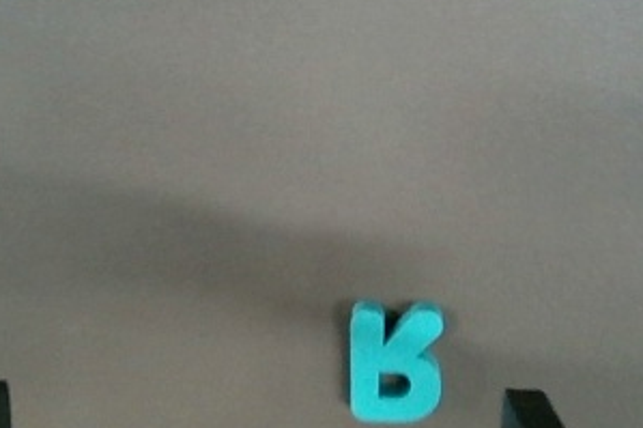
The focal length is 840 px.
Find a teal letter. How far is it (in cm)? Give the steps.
Location: (396, 375)
Edge pixels: (351, 362), (437, 362)
Size in the image = 437 - 351 = 86 px
True size: about 2.4 cm
Distance from the camera = focal length * true size / size in the image = 840 * 2.4 / 86 = 23.4 cm
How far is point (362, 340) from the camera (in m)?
0.229
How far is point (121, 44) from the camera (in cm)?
22.8
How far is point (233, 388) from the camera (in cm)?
24.5
